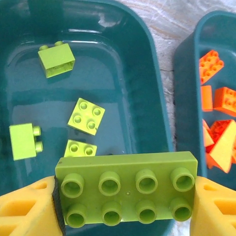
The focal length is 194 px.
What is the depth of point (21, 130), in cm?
17.7
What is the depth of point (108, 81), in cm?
24.2
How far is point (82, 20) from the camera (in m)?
0.202
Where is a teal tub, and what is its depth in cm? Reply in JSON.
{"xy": [110, 69], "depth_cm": 24.3}
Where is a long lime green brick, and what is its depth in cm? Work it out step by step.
Location: (127, 189)
Edges: (125, 154), (128, 221)
Span in the image = sqrt((128 - 125)^2 + (221 - 154)^2) = 67 px
True span: about 3.2 cm
Distance from the camera = focal length * true span / span in the image = 194 * 3.2 / 67 = 9.3 cm
